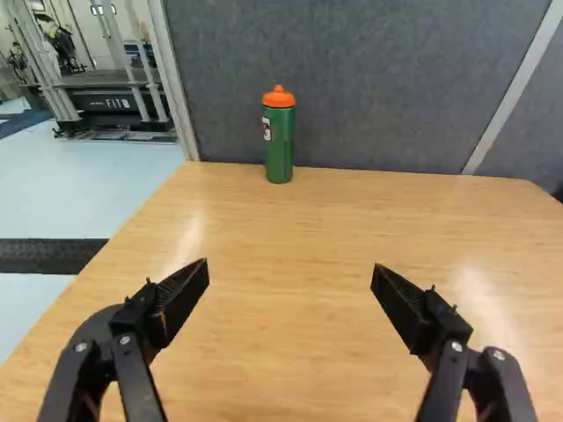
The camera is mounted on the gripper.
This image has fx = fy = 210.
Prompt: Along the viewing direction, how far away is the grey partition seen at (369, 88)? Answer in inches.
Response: 20.6

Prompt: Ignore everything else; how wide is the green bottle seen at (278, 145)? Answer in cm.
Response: 6.5

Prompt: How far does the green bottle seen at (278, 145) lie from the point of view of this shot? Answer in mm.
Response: 494

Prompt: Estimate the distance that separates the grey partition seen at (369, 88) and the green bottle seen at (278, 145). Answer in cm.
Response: 27.7

